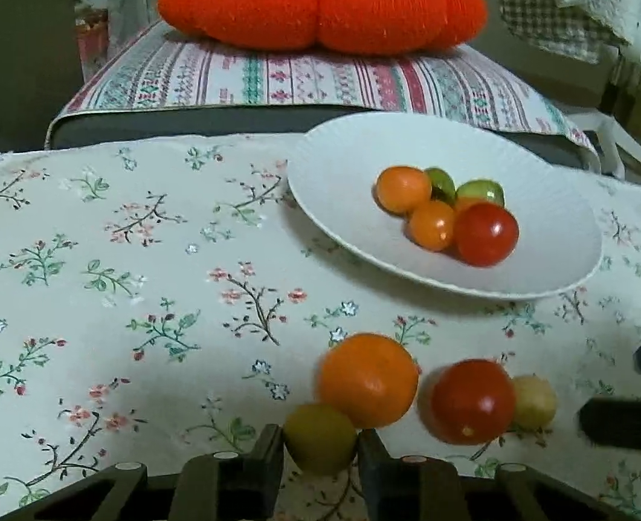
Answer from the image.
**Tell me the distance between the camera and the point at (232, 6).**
36.4 cm

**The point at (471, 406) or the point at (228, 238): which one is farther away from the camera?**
the point at (228, 238)

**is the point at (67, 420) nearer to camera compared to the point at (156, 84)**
yes

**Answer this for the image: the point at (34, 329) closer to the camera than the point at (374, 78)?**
yes

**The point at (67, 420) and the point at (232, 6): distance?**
36.3 cm

